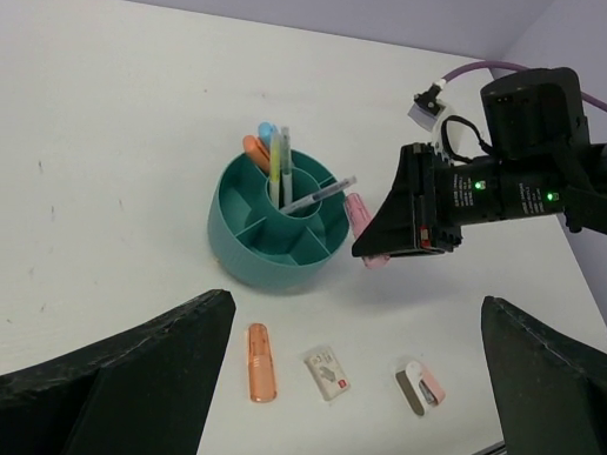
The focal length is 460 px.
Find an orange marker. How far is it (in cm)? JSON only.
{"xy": [264, 362], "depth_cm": 50.2}
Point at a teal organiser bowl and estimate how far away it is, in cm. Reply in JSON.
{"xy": [249, 259], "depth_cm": 46.7}
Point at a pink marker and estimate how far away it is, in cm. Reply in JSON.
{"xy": [361, 215], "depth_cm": 47.5}
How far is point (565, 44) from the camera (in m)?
0.877
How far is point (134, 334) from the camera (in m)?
0.104
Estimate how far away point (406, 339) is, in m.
0.610
